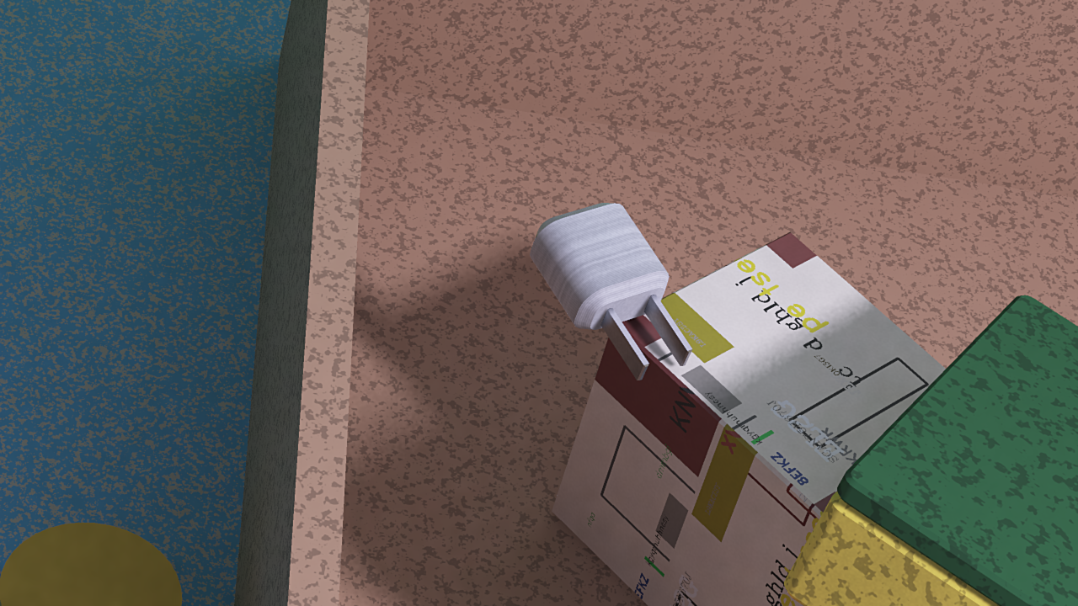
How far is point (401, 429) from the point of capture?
32.11 inches

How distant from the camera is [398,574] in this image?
30.71 inches

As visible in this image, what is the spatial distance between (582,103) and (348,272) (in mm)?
243

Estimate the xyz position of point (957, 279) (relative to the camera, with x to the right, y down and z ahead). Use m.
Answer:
(0.123, -0.007, 0.905)

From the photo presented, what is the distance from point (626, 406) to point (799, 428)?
0.154 ft

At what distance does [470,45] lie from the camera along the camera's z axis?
899 mm

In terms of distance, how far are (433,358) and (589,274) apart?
0.344ft

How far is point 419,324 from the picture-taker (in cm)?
84.5

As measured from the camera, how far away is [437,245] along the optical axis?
868 mm

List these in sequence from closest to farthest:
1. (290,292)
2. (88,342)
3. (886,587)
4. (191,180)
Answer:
(886,587), (290,292), (88,342), (191,180)

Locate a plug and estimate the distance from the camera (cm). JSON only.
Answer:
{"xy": [607, 278], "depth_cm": 74.3}

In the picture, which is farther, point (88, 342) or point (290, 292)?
point (88, 342)

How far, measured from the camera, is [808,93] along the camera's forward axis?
0.91 m

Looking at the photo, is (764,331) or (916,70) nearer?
(764,331)

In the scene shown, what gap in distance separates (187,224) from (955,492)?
0.28m

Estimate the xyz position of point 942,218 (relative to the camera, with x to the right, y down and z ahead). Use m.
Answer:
(0.121, -0.025, 0.923)

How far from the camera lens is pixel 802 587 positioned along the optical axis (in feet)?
2.18

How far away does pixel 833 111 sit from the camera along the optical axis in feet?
3.01
